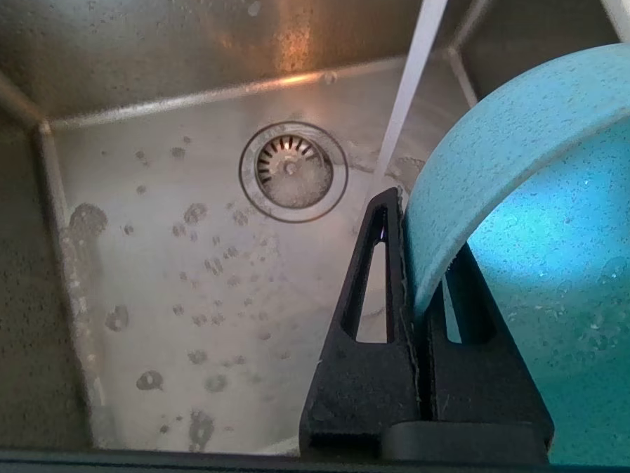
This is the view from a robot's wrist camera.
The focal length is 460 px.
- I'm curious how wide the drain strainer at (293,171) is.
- 12.3 cm
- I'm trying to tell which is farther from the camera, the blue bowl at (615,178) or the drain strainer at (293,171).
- The drain strainer
